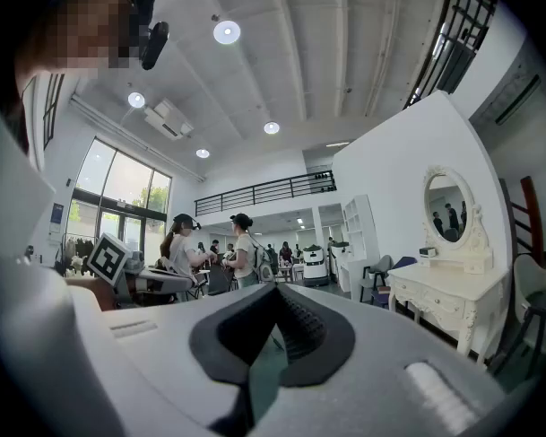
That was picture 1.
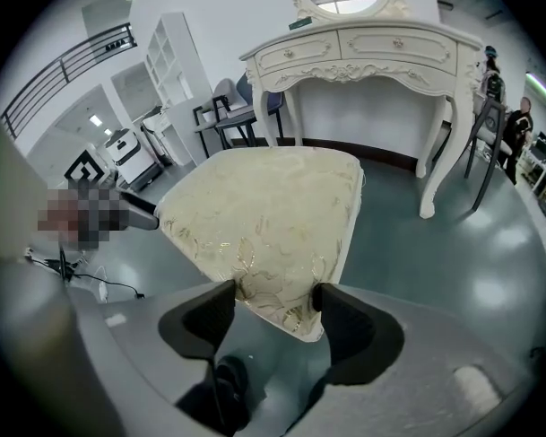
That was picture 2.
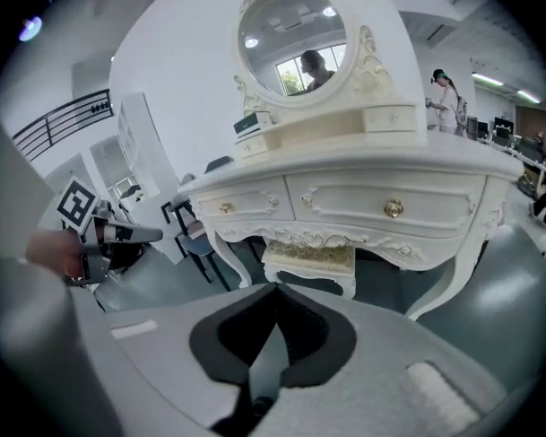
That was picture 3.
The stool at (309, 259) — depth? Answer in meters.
~0.45 metres
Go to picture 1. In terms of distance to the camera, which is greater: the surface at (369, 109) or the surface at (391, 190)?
The surface at (369, 109)
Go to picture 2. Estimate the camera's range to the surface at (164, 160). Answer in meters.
~2.12 metres
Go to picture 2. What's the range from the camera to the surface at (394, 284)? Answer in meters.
~0.37 metres
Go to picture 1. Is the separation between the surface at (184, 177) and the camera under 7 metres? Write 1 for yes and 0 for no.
1
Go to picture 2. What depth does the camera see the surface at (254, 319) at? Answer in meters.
~0.43 metres
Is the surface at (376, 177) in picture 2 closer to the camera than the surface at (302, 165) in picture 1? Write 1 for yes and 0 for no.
1
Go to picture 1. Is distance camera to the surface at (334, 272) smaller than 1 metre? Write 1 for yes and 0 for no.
0
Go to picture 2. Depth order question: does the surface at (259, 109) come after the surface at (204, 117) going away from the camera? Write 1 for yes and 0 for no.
0
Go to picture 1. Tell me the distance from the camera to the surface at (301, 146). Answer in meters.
~4.76 metres
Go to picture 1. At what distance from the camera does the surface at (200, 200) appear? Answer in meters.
~5.64 metres
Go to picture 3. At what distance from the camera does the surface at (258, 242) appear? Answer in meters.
~1.23 metres
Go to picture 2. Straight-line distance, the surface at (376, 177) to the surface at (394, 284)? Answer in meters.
~0.64 metres
